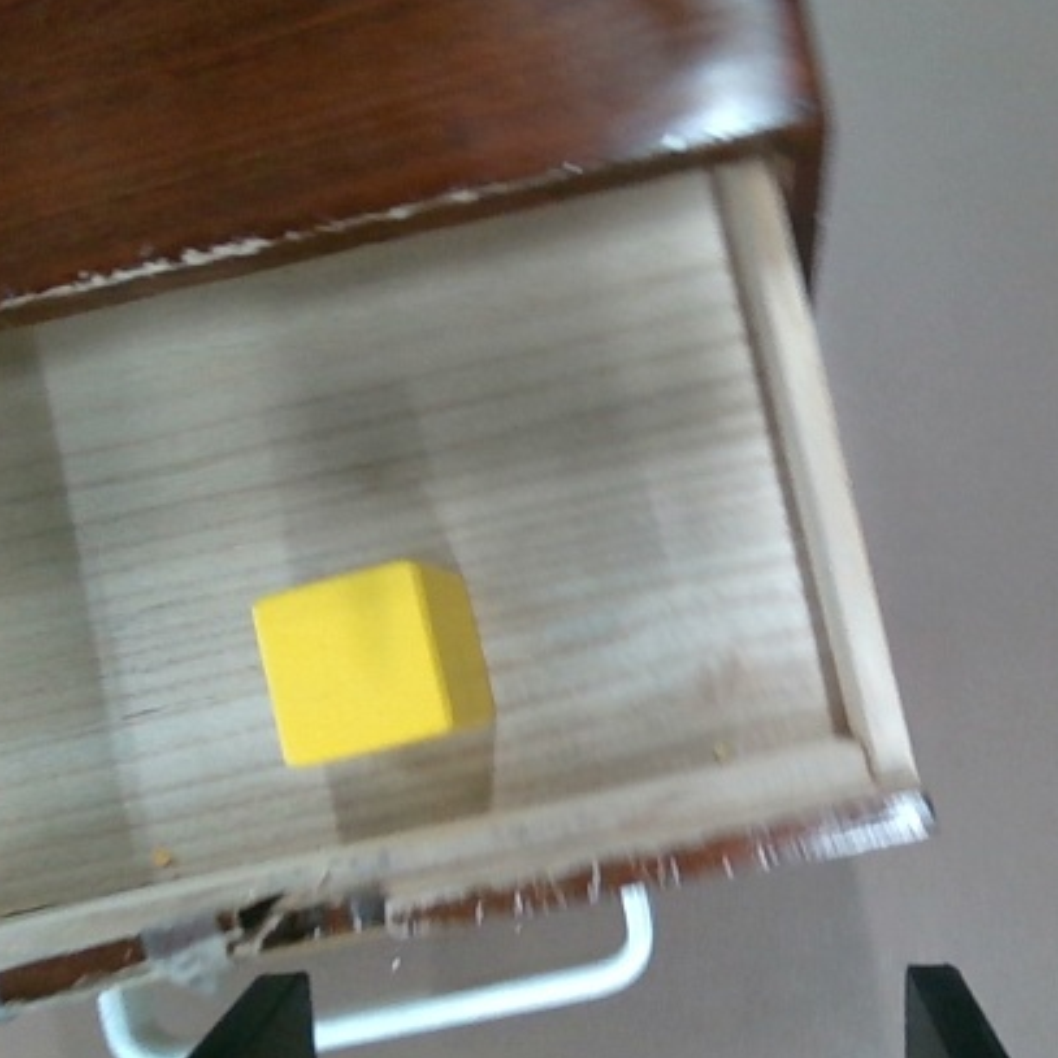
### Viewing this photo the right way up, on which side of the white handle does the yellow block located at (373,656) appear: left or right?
right

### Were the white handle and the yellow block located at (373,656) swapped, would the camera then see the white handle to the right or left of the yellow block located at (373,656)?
right

